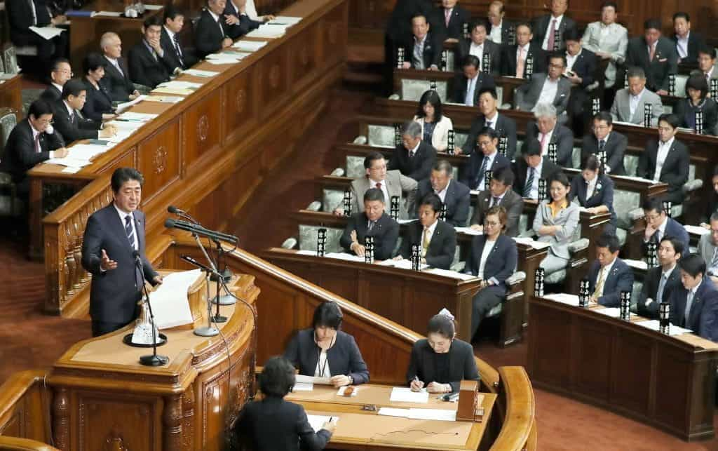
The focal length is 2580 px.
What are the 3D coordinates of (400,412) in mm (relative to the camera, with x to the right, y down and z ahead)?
(180, 817, 11305)

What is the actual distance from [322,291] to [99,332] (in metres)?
3.62

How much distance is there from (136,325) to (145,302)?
167mm

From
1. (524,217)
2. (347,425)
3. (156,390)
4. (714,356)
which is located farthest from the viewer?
(524,217)

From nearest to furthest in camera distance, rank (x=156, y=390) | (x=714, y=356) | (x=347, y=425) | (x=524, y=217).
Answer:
(x=156, y=390) → (x=347, y=425) → (x=714, y=356) → (x=524, y=217)

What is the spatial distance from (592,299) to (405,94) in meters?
6.10

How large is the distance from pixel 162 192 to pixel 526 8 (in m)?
8.78

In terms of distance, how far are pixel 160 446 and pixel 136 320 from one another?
0.90 m

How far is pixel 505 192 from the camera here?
1702 cm

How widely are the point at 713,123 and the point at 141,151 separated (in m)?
6.30

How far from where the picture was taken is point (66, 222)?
12.5m

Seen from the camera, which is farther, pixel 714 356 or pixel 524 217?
pixel 524 217

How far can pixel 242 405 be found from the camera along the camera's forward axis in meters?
10.6

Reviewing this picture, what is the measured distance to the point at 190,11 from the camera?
2389 cm

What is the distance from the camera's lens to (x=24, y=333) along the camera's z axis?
12195 mm

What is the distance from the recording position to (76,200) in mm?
12805

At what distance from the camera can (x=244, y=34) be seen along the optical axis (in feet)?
68.8

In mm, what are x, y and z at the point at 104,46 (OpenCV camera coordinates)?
(-1791, -1256, 18141)

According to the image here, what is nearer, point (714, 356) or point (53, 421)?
point (53, 421)

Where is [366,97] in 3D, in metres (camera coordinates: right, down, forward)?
(0.06, -1.11, 22.42)

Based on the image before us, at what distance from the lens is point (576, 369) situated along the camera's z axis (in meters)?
15.2

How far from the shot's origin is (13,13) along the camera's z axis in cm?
2134
